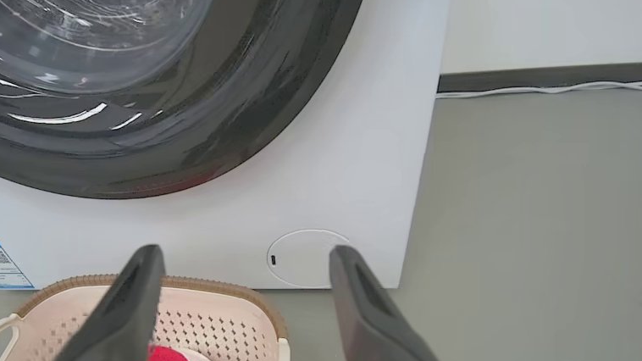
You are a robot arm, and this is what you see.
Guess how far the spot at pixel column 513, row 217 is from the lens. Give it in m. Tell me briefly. The range from the camera to the spot at pixel column 513, row 217 is 0.754 m.
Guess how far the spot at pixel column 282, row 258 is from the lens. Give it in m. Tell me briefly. The range from the camera to the spot at pixel column 282, row 258 is 0.557 m.
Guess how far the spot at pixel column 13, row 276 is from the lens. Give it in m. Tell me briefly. The range from the camera to the spot at pixel column 13, row 276 is 0.576 m.
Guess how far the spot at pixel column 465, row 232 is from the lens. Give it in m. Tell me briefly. The range from the camera to the spot at pixel column 465, row 232 is 0.723 m.
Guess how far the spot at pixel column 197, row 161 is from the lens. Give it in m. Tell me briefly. The range from the camera to the spot at pixel column 197, row 161 is 0.395 m.
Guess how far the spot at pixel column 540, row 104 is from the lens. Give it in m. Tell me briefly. The range from the camera to the spot at pixel column 540, row 104 is 1.076 m.
